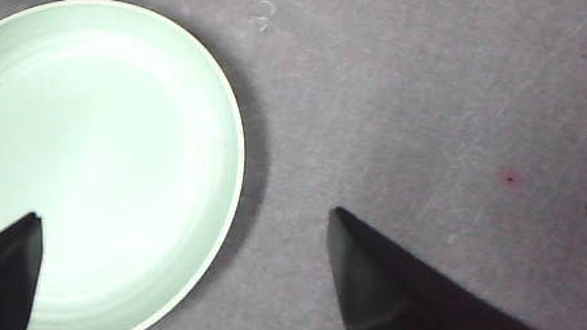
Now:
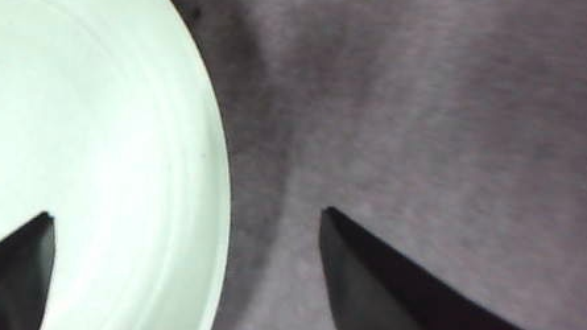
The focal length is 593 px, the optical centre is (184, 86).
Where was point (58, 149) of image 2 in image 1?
[136, 151]
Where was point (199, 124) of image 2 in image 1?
[226, 126]
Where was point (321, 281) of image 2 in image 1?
[289, 224]
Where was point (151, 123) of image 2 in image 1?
[194, 134]
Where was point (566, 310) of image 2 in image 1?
[423, 236]
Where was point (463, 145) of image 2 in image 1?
[365, 151]
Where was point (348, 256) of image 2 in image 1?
on the gripper
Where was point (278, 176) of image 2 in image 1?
[266, 166]
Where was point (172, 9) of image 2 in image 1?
[215, 66]
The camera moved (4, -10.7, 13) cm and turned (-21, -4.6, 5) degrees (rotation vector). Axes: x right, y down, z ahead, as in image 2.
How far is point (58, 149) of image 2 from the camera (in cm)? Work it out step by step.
Same point in image 1: (136, 151)
Lens distortion: small
Corrected for the turn = (136, 151) rotated by (21, 4.6, -5) degrees = (180, -68)
Disparity in y = -68 - 149 = -217 px
Pixels from centre = -68 - 86 = -154 px
Depth = (focal length * move down - pixels from centre * move ahead) / disparity = (593 * (-10.7) - (-154) * 13) / (-217) = (-6345.1 - (-2002)) / (-217) = -4343.1 / (-217) = 20.0 cm
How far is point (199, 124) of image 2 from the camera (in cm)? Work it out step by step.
Same point in image 1: (226, 126)
Lens distortion: small
Corrected for the turn = (226, 126) rotated by (21, 4.6, -5) degrees = (271, -104)
Disparity in y = -104 - 124 = -228 px
Pixels from centre = -104 - 86 = -190 px
Depth = (focal length * move down - pixels from centre * move ahead) / disparity = (593 * (-10.7) - (-190) * 13) / (-228) = (-6345.1 - (-2470)) / (-228) = -3875.1 / (-228) = 17.0 cm
